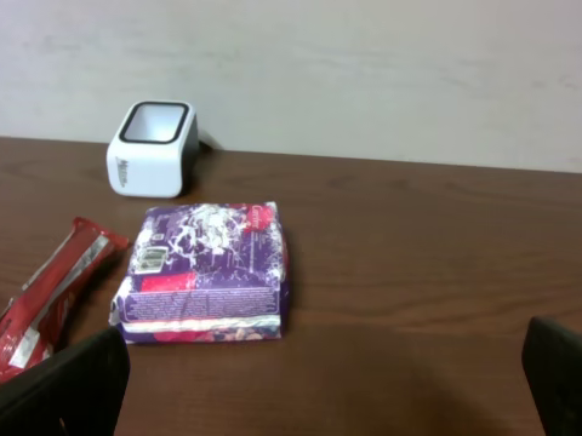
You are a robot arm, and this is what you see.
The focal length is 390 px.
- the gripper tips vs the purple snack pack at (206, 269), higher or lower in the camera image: Lower.
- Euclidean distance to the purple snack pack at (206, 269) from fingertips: 20.3cm.
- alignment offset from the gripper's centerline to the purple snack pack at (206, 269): Left 8.1cm / down 8.0cm.
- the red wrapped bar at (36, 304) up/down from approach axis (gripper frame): Down 9.6cm.
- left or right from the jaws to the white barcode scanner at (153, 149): Left.
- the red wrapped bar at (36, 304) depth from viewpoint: 26.8cm.
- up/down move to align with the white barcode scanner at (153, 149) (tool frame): Down 4.6cm.
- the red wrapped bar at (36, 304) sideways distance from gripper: Left 19.4cm.
